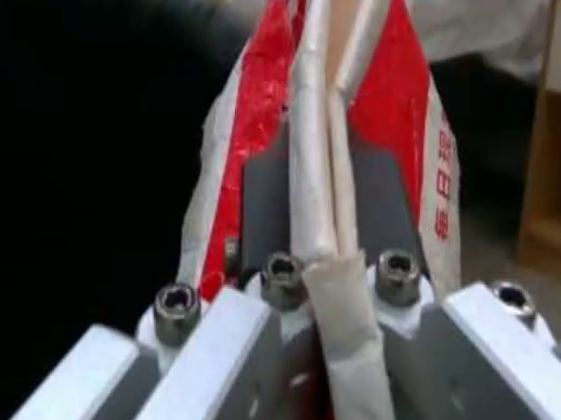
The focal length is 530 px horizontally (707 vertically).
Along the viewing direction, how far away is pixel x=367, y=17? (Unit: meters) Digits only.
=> 0.129
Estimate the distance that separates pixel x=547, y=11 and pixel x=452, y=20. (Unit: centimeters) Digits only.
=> 27.6
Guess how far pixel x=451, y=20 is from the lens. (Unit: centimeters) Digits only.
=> 82.3
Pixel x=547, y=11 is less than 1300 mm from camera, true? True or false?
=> True
